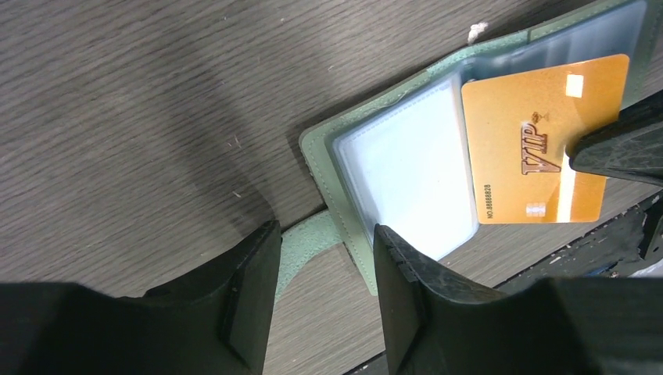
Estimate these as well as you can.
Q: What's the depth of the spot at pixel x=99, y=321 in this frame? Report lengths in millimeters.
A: 39 millimetres
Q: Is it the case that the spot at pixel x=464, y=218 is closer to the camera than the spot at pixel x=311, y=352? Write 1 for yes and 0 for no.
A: 1
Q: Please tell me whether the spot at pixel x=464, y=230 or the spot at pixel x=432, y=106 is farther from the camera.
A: the spot at pixel x=464, y=230
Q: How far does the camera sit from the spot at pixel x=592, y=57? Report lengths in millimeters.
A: 138 millimetres
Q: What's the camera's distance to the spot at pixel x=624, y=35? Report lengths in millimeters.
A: 135 millimetres
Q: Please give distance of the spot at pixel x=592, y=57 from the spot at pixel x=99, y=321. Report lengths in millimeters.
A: 181 millimetres
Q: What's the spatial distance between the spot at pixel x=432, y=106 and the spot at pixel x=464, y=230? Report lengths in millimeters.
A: 79 millimetres
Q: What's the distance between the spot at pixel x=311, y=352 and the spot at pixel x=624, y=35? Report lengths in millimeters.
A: 226 millimetres
